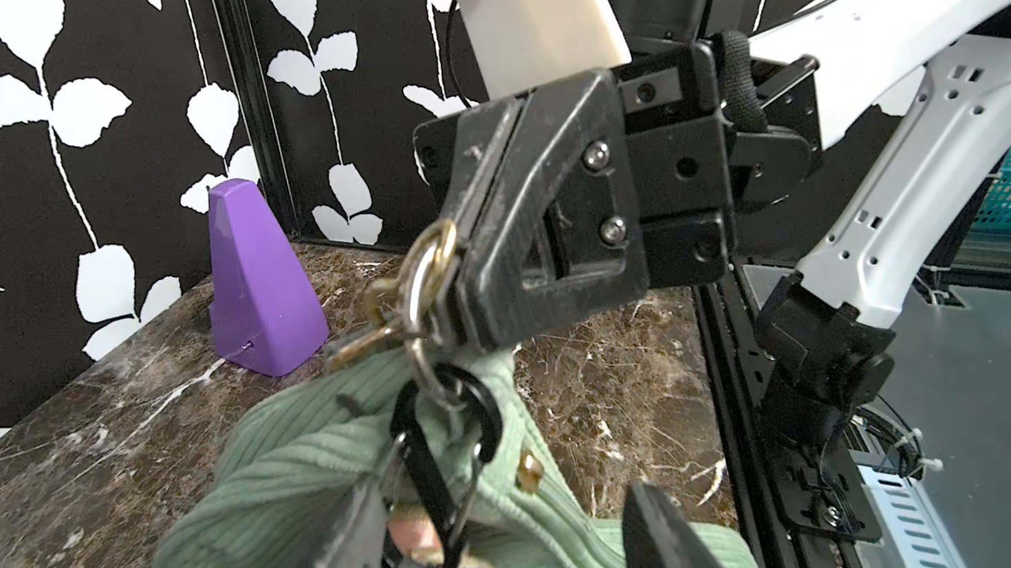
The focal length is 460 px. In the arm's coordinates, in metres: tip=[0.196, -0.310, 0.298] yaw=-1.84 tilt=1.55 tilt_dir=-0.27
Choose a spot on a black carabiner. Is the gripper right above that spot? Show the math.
Black carabiner: at (427, 478)
Spot straight below the gripper: (500, 504)
Gap right in the image ≈ -0.014 m
Gap up in the image ≈ -0.003 m
Image right, in the arm's axes = (cos(yaw), sin(yaw)) = (cos(-1.84), sin(-1.84)) = (-0.266, -0.964)
Image up, in the arm's axes = (-sin(yaw), cos(yaw)) = (0.964, -0.266)
Move = gap right * image right + gap up * image up = -0.014 * (-0.266, -0.964) + (-0.003) * (0.964, -0.266) = (0.001, 0.014) m
Target = tip + move = (0.196, -0.310) + (0.001, 0.014) = (0.197, -0.296) m
Length of the move = sqrt(0.001^2 + 0.014^2) = 0.014 m
Lined up (within 0.02 m)? 0.014 < 0.02, so yes
